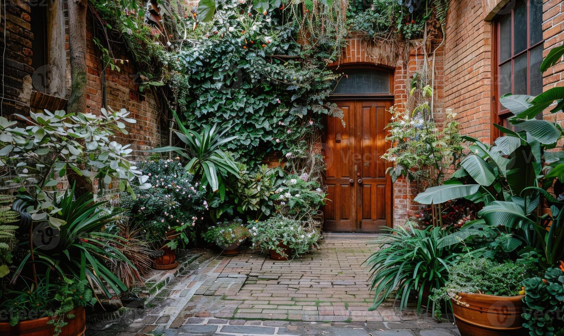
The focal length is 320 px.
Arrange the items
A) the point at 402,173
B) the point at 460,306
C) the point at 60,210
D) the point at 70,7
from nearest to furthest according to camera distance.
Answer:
the point at 60,210 → the point at 460,306 → the point at 70,7 → the point at 402,173

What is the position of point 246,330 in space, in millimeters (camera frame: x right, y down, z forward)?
(-287, 1314, 2604)

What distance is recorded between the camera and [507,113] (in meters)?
3.78

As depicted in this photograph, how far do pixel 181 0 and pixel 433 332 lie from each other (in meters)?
6.26

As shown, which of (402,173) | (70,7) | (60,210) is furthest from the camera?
(402,173)

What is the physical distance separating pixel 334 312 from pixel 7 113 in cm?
318

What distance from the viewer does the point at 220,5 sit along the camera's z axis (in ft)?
18.2

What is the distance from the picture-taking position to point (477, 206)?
416 centimetres

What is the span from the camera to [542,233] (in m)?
2.50

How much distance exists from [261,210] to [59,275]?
3072mm

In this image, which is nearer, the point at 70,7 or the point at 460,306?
the point at 460,306

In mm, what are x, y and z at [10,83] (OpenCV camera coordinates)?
(-2141, -669, 2537)

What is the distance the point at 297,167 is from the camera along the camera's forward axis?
5559 millimetres

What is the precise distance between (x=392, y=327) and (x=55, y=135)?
305 centimetres

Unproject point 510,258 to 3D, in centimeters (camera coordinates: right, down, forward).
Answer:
(189, 75, 266)

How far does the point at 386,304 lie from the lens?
308 centimetres

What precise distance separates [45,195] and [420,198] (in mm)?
3203

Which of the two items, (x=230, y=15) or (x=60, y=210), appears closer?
(x=60, y=210)

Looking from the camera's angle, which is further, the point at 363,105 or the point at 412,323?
the point at 363,105

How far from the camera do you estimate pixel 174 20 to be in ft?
18.6

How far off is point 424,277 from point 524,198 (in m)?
1.07

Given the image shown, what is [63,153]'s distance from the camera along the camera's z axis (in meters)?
2.33

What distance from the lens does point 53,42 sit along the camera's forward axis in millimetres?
3361
